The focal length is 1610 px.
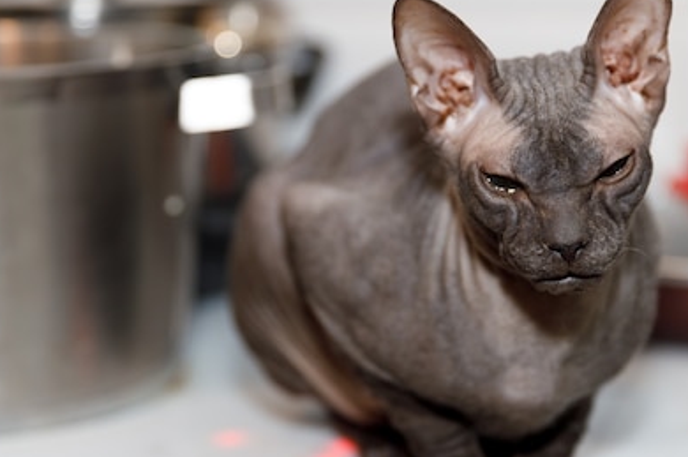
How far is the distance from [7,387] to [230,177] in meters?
0.30

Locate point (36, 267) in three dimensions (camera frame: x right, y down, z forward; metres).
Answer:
(-0.18, 0.02, 0.95)

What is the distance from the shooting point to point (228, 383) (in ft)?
3.52

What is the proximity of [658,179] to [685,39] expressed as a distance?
132 millimetres

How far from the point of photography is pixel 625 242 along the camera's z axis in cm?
71

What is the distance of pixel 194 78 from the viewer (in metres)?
1.03

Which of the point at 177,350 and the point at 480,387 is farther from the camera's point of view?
the point at 177,350

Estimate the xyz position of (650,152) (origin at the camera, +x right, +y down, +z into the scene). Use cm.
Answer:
(13, -3, 70)

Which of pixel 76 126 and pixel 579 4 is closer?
pixel 76 126

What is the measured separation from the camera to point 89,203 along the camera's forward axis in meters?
0.96

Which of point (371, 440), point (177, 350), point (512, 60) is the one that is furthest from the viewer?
point (177, 350)

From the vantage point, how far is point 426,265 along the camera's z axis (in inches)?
30.5

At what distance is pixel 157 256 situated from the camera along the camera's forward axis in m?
1.02

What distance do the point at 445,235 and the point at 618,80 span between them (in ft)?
0.41

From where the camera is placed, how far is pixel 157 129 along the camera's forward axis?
39.1 inches

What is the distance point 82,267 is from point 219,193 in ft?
0.80

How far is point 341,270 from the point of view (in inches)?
31.7

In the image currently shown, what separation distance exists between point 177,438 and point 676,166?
0.50 m

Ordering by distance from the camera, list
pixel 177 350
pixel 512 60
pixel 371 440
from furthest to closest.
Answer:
pixel 177 350, pixel 371 440, pixel 512 60

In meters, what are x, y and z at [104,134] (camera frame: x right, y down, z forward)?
(-0.14, -0.06, 0.96)

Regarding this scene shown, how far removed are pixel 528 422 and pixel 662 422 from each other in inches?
8.8

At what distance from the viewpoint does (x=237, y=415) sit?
1008 millimetres

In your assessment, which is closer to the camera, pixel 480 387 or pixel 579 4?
pixel 480 387
